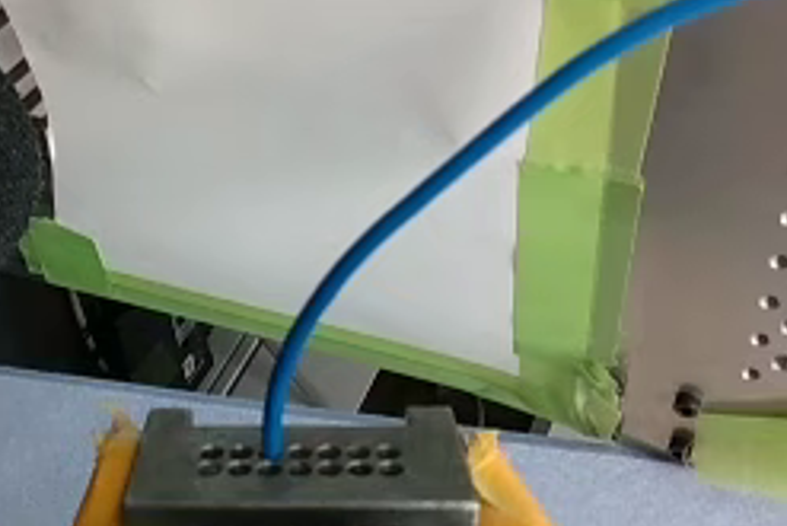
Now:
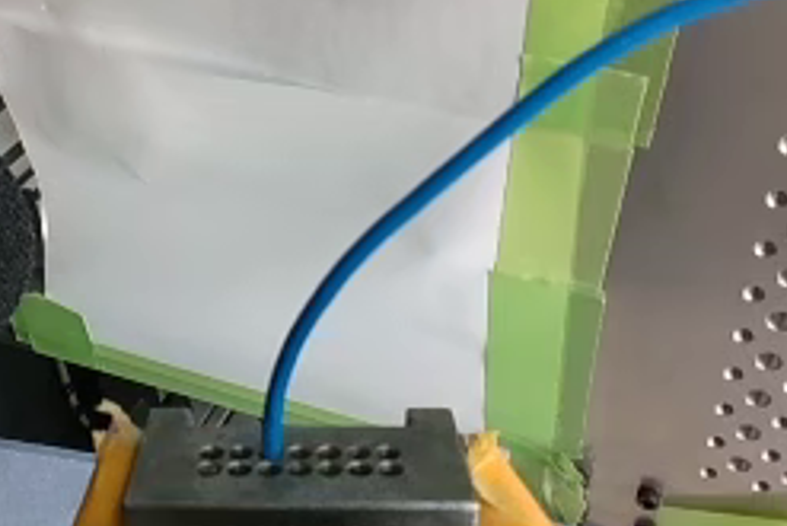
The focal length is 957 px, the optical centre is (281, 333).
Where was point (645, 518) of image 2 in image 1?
[682, 427]
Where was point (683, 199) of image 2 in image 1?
[730, 66]
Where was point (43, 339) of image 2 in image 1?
[54, 268]
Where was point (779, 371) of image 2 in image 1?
out of view
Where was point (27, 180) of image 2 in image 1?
[33, 103]
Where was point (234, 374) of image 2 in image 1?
[256, 297]
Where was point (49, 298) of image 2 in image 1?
[59, 223]
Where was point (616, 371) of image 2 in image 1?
[654, 267]
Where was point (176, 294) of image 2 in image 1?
[190, 212]
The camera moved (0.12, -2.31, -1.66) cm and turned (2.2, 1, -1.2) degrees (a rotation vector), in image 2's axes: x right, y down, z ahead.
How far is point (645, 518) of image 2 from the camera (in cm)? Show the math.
Match in image 1: (682, 427)
Lens distortion: small
With the camera's turn undone = (682, 427) rotated by (-2.2, -1, 1.2) degrees = (662, 472)
Disparity in y = 472 - 518 = -46 px
Pixels from centre = 472 - 333 = 139 px
Depth = (focal length * move down - pixels from centre * move ahead) / disparity = (957 * (-2.31) - 139 * (-1.66)) / (-46) = (-2210.67 - (-230.74)) / (-46) = -1979.93 / (-46) = 43.0 cm
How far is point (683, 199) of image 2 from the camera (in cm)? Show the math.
Match in image 1: (730, 66)
Lens distortion: small
With the camera's turn undone = (730, 66) rotated by (-2.2, -1, 1.2) degrees = (711, 116)
Disparity in y = 116 - 199 = -83 px
Pixels from centre = 116 - 333 = -217 px
Depth = (focal length * move down - pixels from centre * move ahead) / disparity = (957 * (-2.31) - (-217) * (-1.66)) / (-83) = (-2210.67 - 360.22) / (-83) = -2570.89 / (-83) = 31.0 cm
